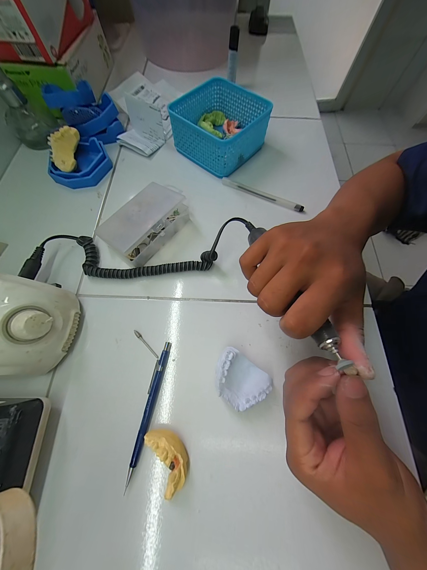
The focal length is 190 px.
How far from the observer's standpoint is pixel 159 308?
10.11 inches

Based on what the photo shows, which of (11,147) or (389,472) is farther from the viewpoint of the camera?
(11,147)

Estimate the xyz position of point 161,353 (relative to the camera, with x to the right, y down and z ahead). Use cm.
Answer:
(-6.2, 8.2, 22.8)

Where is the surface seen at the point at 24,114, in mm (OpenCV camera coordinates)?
(-322, -290, 327)

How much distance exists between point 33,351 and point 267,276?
24.2 cm

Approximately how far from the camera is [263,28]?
19.20 inches

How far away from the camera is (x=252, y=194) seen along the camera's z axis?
32.0 cm

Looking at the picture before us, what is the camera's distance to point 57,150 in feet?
1.024

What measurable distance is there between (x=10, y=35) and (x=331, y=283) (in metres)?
0.545

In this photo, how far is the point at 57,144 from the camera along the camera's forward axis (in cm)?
30.8

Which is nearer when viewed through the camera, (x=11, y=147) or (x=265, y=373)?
(x=265, y=373)

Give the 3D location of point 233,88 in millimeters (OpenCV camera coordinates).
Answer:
(34, -337, 328)

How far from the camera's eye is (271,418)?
212 mm

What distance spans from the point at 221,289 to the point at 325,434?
0.178 meters

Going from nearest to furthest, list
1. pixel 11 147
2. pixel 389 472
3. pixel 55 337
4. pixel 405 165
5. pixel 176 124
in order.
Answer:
pixel 389 472 < pixel 55 337 < pixel 405 165 < pixel 176 124 < pixel 11 147

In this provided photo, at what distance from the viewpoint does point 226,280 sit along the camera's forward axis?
0.875ft

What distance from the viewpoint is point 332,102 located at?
1535 millimetres

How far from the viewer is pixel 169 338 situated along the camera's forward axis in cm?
24.3

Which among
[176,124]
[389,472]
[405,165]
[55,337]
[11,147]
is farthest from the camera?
[11,147]

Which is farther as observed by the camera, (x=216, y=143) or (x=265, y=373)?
(x=216, y=143)

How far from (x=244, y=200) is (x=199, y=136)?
11.7 cm

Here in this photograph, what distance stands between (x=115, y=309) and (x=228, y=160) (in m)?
0.285

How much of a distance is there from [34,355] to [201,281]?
0.195 m
